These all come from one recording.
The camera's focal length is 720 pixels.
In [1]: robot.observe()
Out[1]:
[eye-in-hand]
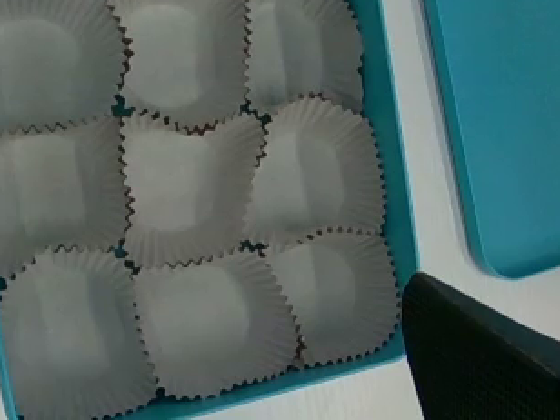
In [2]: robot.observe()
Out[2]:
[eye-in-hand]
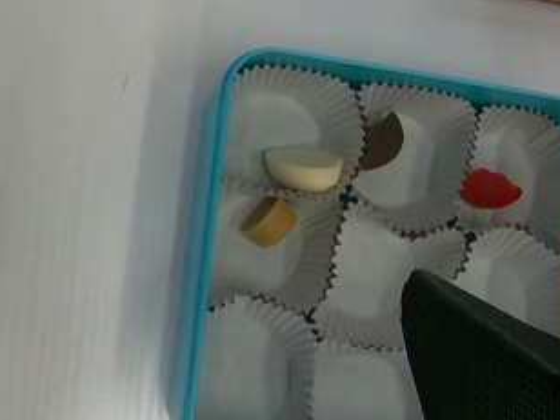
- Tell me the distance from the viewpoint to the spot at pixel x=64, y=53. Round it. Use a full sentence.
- From the look of it, the spot at pixel x=64, y=53 is 34 cm from the camera.
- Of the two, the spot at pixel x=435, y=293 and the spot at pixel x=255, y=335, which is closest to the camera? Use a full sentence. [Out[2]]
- Comparing the spot at pixel x=435, y=293 and the spot at pixel x=255, y=335, the smaller distance from the camera belongs to the spot at pixel x=435, y=293.
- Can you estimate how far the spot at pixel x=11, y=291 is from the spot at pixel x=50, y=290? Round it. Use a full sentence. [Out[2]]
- Taking depth into account, the spot at pixel x=50, y=290 and the spot at pixel x=11, y=291 are 2 cm apart.
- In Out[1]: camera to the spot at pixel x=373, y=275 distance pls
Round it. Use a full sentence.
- Looking through the camera, the spot at pixel x=373, y=275 is about 35 cm away.
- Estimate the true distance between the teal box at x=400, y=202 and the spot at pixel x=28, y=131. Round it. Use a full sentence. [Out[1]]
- The vector from the teal box at x=400, y=202 to the spot at pixel x=28, y=131 has a length of 17 cm.
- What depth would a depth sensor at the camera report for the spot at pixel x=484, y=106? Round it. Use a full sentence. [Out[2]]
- The camera is separated from the spot at pixel x=484, y=106 by 37 cm.
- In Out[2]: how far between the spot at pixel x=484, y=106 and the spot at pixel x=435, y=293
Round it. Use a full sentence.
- The 3D distance between the spot at pixel x=484, y=106 and the spot at pixel x=435, y=293 comes to 25 cm.
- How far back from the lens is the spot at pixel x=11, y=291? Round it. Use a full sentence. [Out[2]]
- From the lens, the spot at pixel x=11, y=291 is about 32 cm away.
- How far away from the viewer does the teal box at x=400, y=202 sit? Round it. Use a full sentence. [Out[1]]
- Seen from the camera, the teal box at x=400, y=202 lies at a depth of 33 cm.
